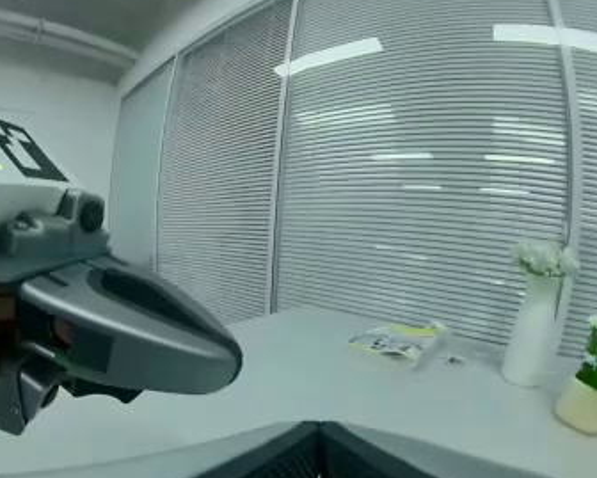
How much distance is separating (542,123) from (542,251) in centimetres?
57.1

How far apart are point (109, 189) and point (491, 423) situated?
334.9 centimetres

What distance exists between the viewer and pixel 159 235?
1879 mm

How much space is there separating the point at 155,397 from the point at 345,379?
341 millimetres

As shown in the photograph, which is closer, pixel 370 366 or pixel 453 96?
pixel 370 366

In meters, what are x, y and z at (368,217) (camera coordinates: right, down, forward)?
(0.260, -0.084, 0.990)

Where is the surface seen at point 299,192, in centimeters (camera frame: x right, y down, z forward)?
(0.3, -20.1, 117.8)

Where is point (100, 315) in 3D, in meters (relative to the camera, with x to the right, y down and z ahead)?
(-0.082, 0.028, 0.095)

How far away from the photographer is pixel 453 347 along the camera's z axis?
0.641 meters

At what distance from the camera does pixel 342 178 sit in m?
1.063

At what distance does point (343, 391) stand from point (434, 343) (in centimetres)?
33.9

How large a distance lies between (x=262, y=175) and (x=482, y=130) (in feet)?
3.100

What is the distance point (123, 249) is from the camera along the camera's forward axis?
2.317 metres

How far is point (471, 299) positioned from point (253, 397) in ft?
2.436

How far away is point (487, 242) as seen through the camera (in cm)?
74.2

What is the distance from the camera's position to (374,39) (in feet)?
3.328

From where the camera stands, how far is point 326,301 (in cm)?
107.6

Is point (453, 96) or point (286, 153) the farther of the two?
point (286, 153)

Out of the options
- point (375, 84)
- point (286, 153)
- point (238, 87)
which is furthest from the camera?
point (238, 87)

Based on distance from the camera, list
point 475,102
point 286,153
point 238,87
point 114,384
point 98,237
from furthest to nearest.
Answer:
1. point 238,87
2. point 286,153
3. point 475,102
4. point 98,237
5. point 114,384

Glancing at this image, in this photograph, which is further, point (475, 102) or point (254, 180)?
point (254, 180)

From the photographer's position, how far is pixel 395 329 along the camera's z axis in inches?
29.04

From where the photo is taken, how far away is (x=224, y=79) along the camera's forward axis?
1.548m
